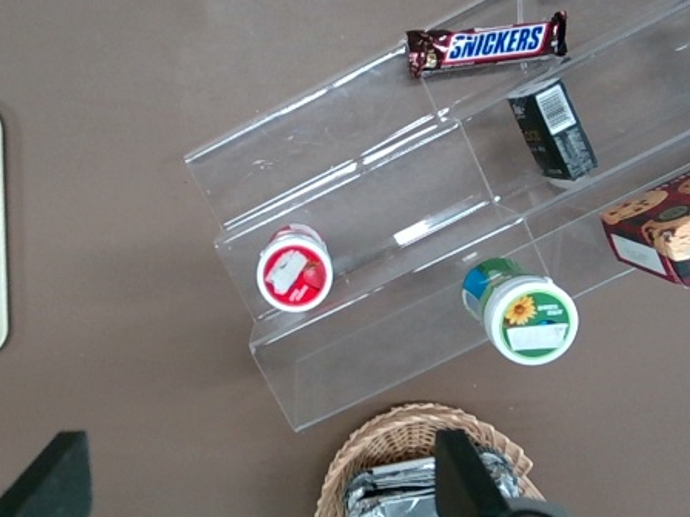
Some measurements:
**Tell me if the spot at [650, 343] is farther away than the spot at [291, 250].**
yep

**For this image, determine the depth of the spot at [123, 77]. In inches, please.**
21.2in

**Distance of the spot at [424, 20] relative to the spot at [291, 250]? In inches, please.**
10.6in

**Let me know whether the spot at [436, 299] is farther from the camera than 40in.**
nope

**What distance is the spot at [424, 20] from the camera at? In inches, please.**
21.3in

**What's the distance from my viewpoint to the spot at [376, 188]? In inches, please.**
22.5in

